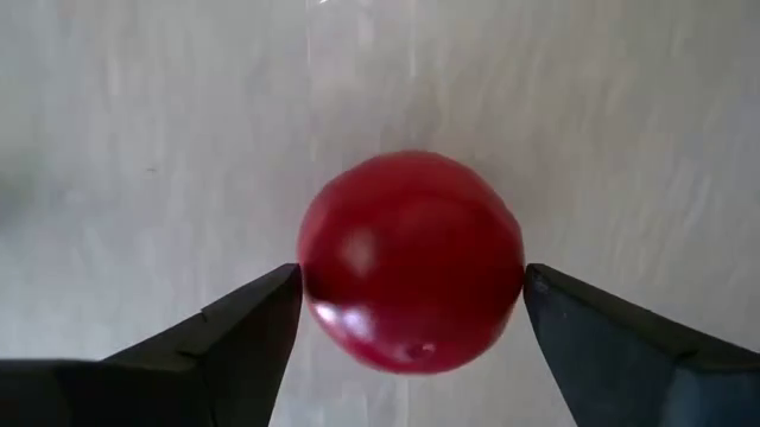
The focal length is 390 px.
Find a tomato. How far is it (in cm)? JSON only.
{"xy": [410, 241], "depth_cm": 9.6}
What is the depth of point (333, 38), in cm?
13.3
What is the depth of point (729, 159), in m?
0.158
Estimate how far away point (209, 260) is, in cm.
14.7
